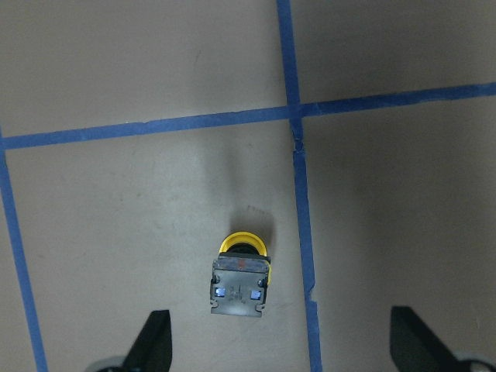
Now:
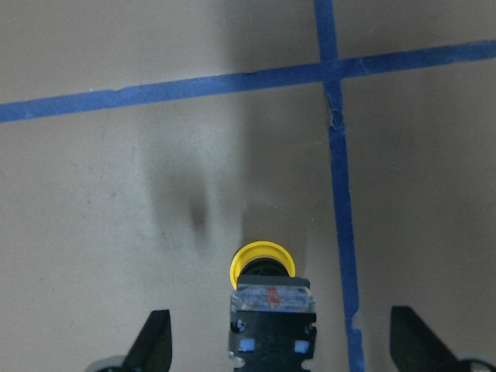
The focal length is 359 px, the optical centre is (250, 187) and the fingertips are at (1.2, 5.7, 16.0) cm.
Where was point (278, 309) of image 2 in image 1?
[242, 270]
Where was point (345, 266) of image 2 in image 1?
[304, 253]
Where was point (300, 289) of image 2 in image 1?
[260, 261]
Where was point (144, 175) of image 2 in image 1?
[161, 182]
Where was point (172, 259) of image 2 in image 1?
[178, 242]
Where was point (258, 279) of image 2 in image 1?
[234, 254]
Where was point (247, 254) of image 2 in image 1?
[231, 240]
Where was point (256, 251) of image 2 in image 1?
[238, 238]
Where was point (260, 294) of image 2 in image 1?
[233, 261]
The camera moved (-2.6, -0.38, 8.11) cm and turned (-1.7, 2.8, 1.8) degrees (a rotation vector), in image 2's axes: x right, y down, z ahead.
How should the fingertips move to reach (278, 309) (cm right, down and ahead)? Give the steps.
In image 1: (242, 270)
Lens distortion: small
With the camera's turn undone = (242, 270) rotated by (1.7, -2.8, -1.8) degrees = (227, 259)
Parallax in x = 227 - 278 = -51 px
Pixels from centre = 227 - 250 = -23 px
Depth = (focal length * move right - pixels from centre * move ahead) / parallax = (359 * (-2.6) - (-23) * 8.11) / (-51) = (-933.4 - (-186.53)) / (-51) = -746.87 / (-51) = 14.6 cm
Right of the camera = (x - centre x) * depth / focal length = (278 - 250) * 14.6 / 359 = 1.1 cm
Down from the camera = (y - centre y) * depth / focal length = (309 - 187) * 14.6 / 359 = 5.0 cm
From the fingertips = (right, down, depth) - fingertips = (1.1, 5.0, 14.6) - (1.2, 5.7, 16.0) = (-0.1, -0.7, -1.4) cm
Between the fingers? yes
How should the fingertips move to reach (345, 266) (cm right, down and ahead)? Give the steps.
In image 1: (304, 253)
Lens distortion: small
With the camera's turn undone = (304, 253) rotated by (1.7, -2.8, -1.8) degrees = (288, 240)
Parallax in x = 288 - 345 = -57 px
Pixels from centre = 288 - 250 = 38 px
Depth = (focal length * move right - pixels from centre * move ahead) / parallax = (359 * (-2.6) - 38 * 8.11) / (-57) = (-933.4 - 308.18) / (-57) = -1241.58 / (-57) = 21.8 cm
Right of the camera = (x - centre x) * depth / focal length = (345 - 250) * 21.8 / 359 = 5.8 cm
Down from the camera = (y - centre y) * depth / focal length = (266 - 187) * 21.8 / 359 = 4.8 cm
From the fingertips = (right, down, depth) - fingertips = (5.8, 4.8, 21.8) - (1.2, 5.7, 16.0) = (4.6, -0.9, 5.8) cm
Between the fingers? no
